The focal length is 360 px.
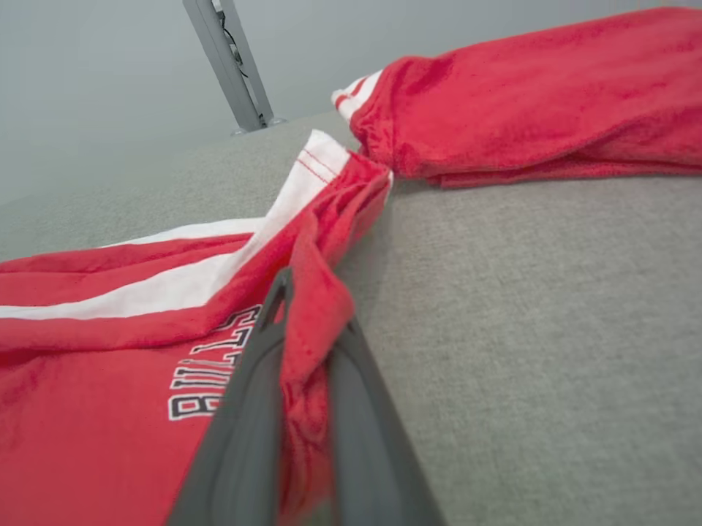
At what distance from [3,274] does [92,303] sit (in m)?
0.073

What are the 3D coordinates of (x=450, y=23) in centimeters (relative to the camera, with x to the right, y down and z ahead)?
(13.9, -33.9, 51.2)

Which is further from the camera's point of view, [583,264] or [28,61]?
[28,61]

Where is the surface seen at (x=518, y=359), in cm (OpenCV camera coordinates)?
(5.8, 3.3, 13.1)

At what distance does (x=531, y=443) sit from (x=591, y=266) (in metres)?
0.076

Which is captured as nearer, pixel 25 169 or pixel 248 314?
pixel 248 314

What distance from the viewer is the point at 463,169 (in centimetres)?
18.3

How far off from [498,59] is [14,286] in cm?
29.2

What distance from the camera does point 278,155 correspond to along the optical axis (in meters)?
0.260

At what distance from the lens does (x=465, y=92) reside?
200 millimetres

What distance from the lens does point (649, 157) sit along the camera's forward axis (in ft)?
0.564

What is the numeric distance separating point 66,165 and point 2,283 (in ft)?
2.024

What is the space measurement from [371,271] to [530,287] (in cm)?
6.4

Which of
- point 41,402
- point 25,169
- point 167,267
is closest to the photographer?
point 41,402

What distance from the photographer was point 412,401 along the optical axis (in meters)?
0.126

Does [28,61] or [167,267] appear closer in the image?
[167,267]

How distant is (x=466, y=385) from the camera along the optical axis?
0.418 ft

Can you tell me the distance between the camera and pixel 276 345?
0.247ft

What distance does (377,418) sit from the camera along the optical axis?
0.062 meters

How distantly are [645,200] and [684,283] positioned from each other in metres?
0.046

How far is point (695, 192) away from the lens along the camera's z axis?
168 millimetres

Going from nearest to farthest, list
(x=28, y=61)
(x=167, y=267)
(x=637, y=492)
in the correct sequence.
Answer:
(x=637, y=492)
(x=167, y=267)
(x=28, y=61)

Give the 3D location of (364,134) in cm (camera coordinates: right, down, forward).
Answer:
(0.6, -6.7, 18.7)
